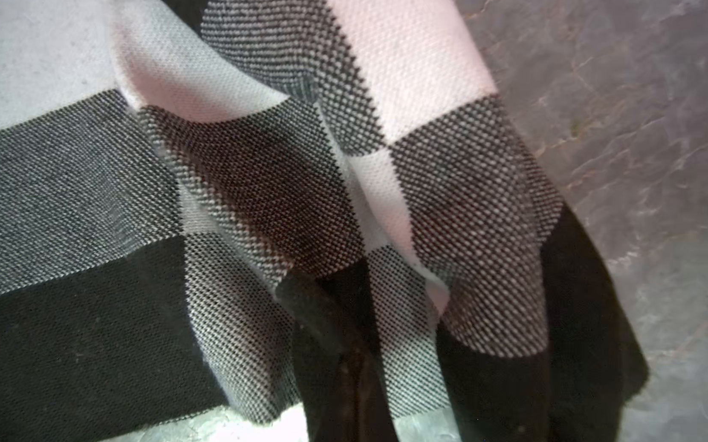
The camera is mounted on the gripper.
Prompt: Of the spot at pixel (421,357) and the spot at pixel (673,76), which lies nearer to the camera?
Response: the spot at pixel (421,357)

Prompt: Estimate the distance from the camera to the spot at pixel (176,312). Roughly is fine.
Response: 4 inches

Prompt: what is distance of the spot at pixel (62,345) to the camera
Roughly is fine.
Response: 5 inches

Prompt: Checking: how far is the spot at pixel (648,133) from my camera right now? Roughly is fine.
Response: 6 inches

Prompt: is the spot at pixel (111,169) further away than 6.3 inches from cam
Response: no

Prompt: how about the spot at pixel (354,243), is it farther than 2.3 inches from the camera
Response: yes

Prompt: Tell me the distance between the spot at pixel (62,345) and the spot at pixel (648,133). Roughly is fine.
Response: 12 inches

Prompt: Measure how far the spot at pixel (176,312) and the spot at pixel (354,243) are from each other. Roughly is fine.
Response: 3 inches

